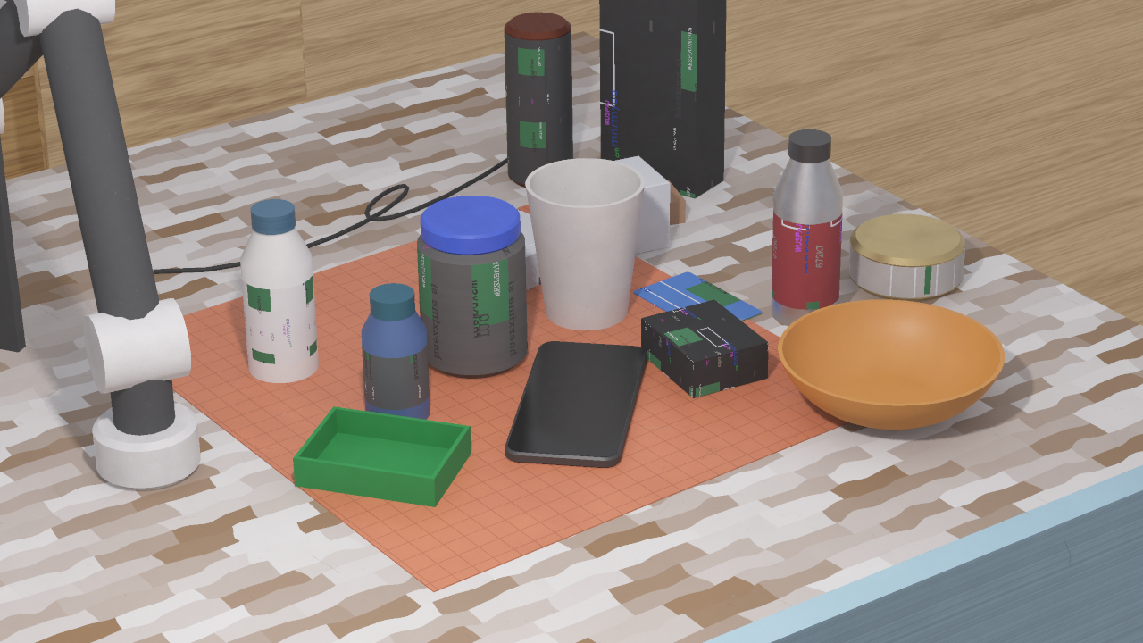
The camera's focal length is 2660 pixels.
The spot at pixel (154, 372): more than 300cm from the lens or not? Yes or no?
no
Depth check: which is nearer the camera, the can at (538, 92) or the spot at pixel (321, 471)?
the spot at pixel (321, 471)
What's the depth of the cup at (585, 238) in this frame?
187cm
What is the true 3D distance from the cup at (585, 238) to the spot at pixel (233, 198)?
38cm
